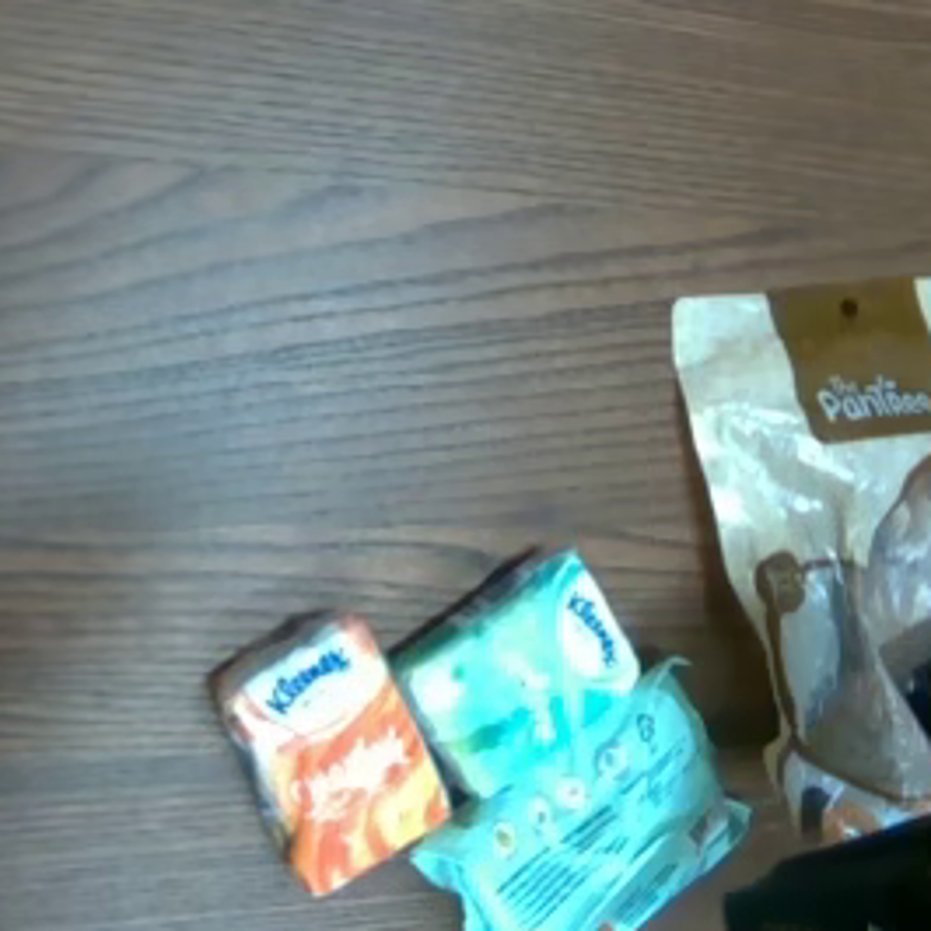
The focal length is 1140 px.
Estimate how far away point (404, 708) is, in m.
0.366
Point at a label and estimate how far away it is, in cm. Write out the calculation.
Position in the image: (855, 327)
Opposite edges: (842, 287), (881, 436)
Span in pixels = √((881 - 842)² + (436 - 287)²) = 154 px
Actual span ≈ 6.3 cm
Distance from the camera = focal length × actual span / span in pixels = 1140 × 6.3 / 154 = 46.6 cm
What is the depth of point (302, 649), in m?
0.358
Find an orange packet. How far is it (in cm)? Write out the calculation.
Position in the image: (327, 736)
Opposite edges: (273, 633), (381, 857)
Span in pixels = √((381 - 273)² + (857 - 633)²) = 249 px
Actual span ≈ 7.9 cm
Distance from the camera = focal length × actual span / span in pixels = 1140 × 7.9 / 249 = 36.2 cm
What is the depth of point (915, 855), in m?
0.322
